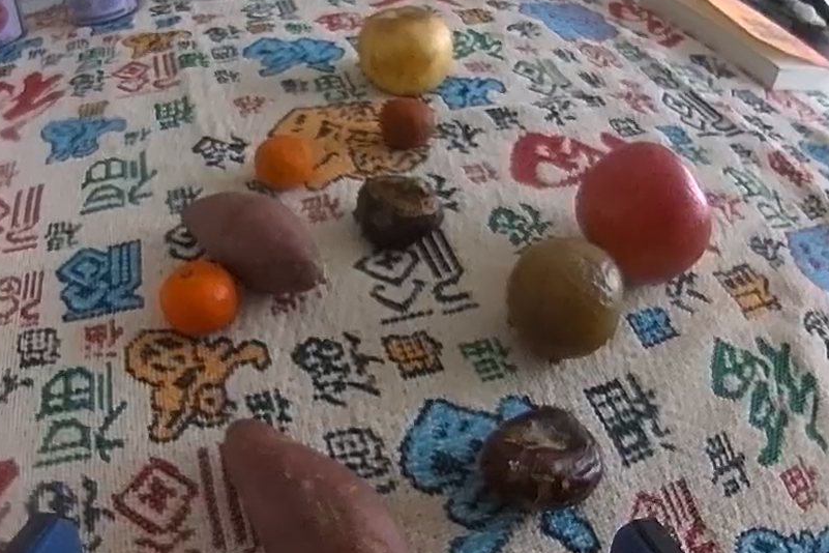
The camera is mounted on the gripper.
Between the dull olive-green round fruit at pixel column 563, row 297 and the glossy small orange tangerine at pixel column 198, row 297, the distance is 6 inches.
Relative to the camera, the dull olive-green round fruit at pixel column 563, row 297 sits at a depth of 9 inches.
